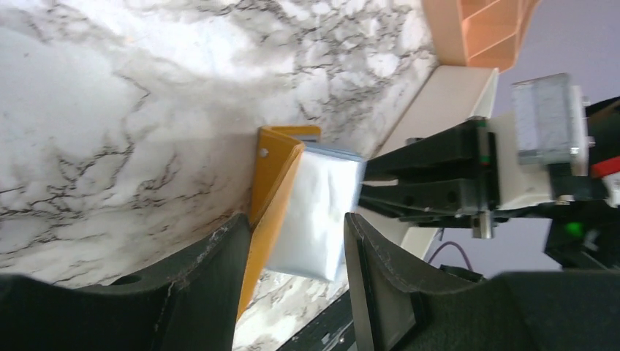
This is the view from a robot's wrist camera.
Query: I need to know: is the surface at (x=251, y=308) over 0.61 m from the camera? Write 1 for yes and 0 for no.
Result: 0
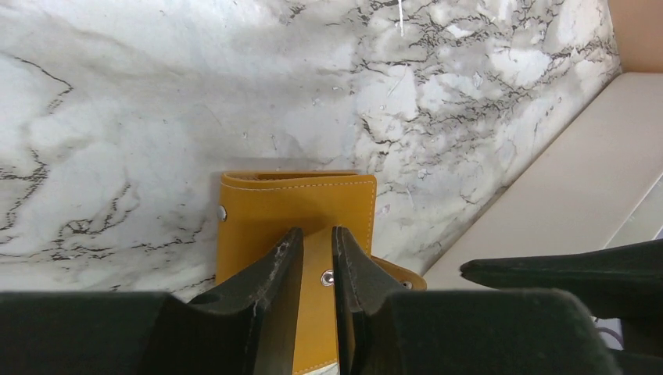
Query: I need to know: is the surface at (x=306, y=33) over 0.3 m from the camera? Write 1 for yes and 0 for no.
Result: 0
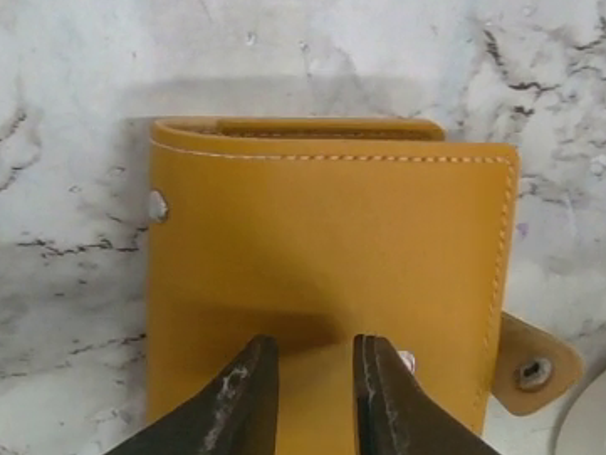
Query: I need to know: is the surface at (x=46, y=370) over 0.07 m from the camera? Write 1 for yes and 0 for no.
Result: 1
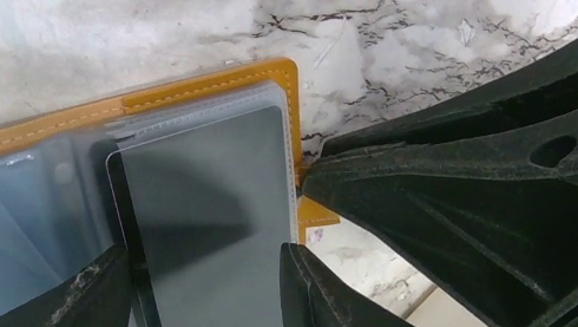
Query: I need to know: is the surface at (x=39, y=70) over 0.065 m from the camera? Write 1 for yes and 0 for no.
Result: 1
